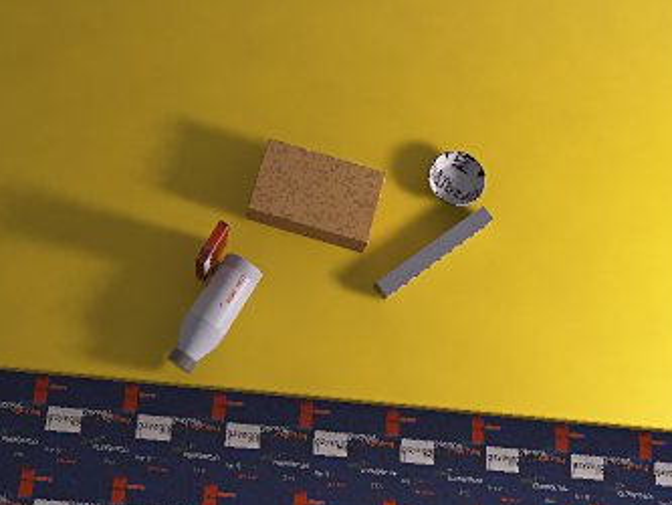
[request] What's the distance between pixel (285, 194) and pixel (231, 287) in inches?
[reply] 5 in.
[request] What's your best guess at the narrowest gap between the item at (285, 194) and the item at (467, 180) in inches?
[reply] 2 in.
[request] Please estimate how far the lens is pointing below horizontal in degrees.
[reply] 72 deg.
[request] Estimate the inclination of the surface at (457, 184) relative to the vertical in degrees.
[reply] 89 deg.
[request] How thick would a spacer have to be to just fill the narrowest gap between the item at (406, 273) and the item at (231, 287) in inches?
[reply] 5 in.
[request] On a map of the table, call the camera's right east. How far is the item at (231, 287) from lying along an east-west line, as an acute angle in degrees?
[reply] 60 deg.
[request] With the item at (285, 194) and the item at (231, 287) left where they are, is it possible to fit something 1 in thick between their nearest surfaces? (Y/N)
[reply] Y.
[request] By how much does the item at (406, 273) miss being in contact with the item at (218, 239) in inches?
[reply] 7 in.
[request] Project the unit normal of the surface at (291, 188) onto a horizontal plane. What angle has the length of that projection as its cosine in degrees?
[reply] 90 deg.
